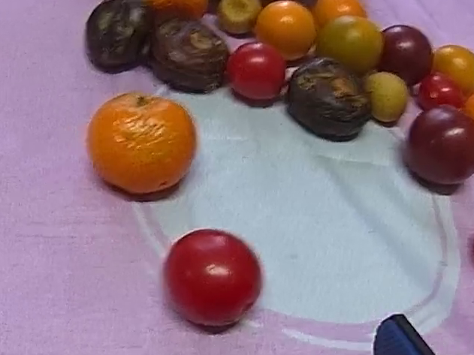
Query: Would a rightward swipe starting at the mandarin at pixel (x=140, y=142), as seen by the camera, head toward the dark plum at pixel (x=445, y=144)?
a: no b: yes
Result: b
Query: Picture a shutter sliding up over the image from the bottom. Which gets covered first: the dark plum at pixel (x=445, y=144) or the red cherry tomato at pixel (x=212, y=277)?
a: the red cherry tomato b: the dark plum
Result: a
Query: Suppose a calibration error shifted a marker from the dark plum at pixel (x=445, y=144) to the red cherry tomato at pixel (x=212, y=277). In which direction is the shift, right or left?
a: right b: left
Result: b
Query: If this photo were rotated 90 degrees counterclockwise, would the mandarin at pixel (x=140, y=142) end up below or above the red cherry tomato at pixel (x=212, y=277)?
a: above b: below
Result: b
